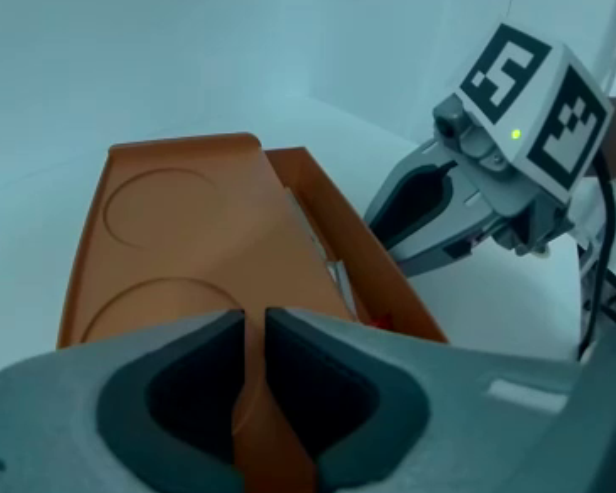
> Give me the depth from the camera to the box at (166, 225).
14.1 centimeters
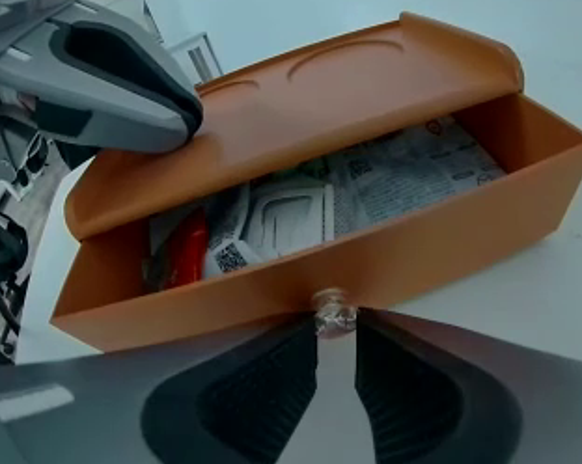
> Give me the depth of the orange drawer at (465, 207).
9.8 centimeters
